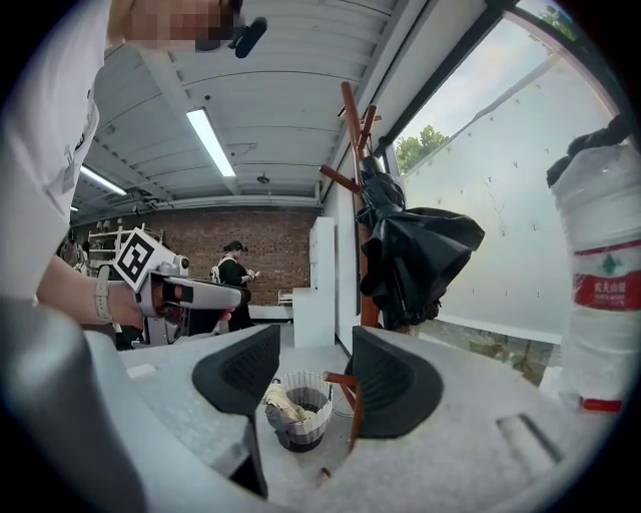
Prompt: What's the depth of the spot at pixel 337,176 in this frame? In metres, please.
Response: Around 0.28 meters.

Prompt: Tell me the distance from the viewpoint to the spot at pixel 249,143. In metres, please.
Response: Around 1.76 meters.

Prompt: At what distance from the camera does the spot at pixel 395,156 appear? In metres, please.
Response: Around 1.36 meters.

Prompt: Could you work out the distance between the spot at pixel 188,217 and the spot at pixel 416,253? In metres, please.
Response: Around 4.26 meters.

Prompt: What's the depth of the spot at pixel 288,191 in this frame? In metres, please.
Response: Around 3.25 meters.

